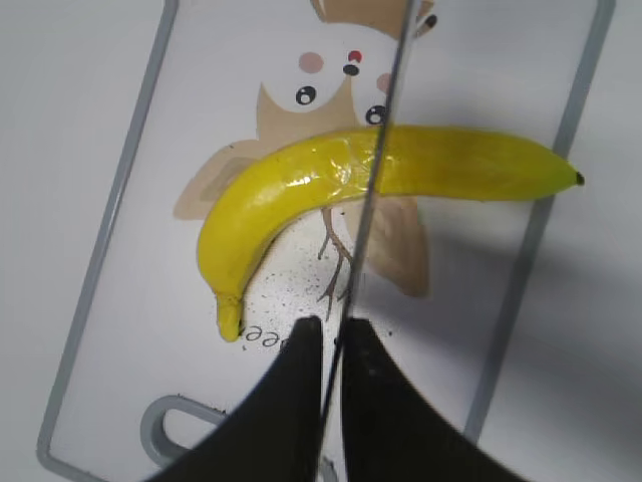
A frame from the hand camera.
1. what is distance between pixel (120, 171) and pixel (291, 392)
Measure in inches.
9.2 in
2. what is distance between pixel (453, 390) and pixel (462, 307)
Measure in inches.
1.6 in
3. what is distance between pixel (354, 214) and pixel (564, 375)
Measure in inches.
5.1 in
